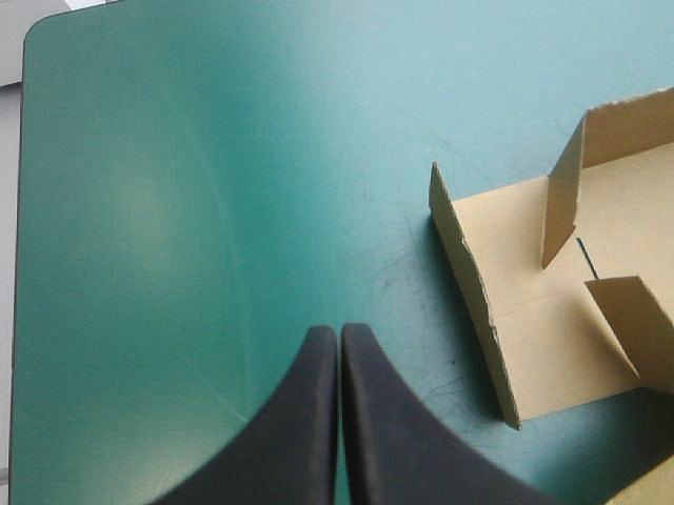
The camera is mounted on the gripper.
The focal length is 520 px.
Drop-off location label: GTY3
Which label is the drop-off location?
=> The drop-off location is labelled GTY3.
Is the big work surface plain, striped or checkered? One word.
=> Plain
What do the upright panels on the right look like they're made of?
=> They look like cardboard or thin fiberboard.
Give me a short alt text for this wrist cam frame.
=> Tan folded-panel structure on a green surface
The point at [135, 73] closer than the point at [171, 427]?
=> No
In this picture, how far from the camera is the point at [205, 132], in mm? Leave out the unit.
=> 492
